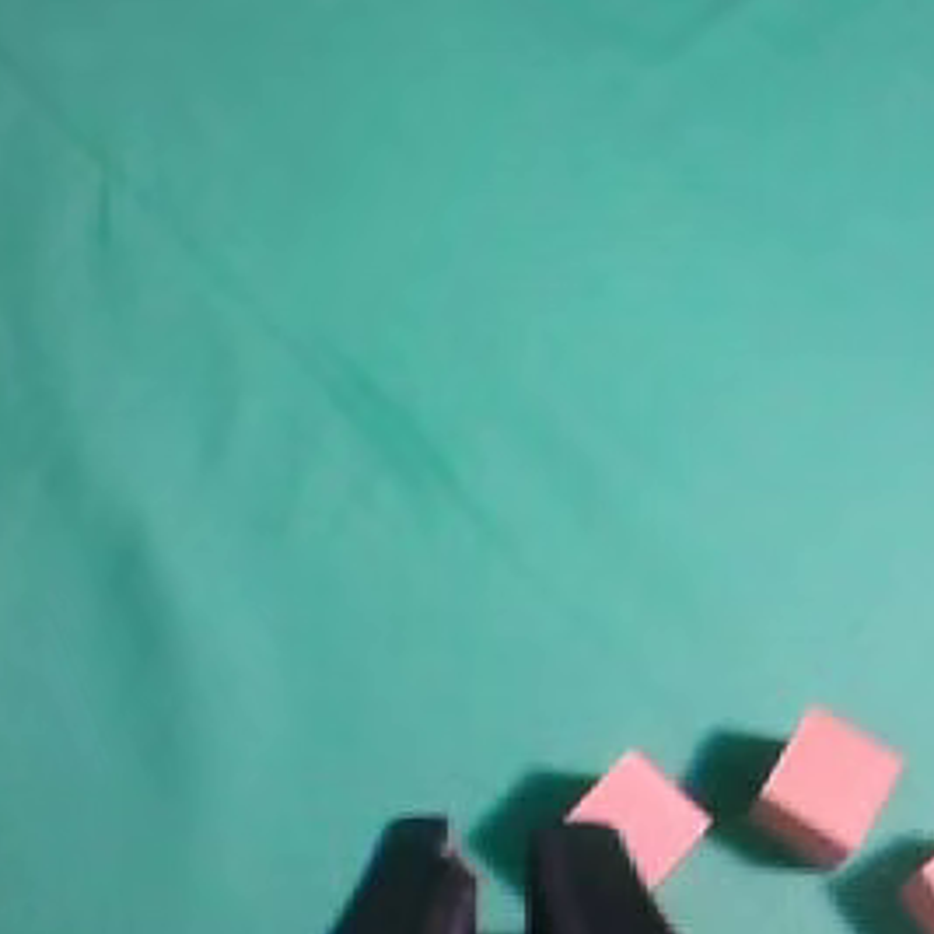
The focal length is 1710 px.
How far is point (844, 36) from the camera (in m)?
0.663
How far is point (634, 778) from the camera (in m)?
0.487
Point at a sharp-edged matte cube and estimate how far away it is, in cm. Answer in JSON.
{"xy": [655, 823], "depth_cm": 48.2}
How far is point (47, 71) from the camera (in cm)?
64.7
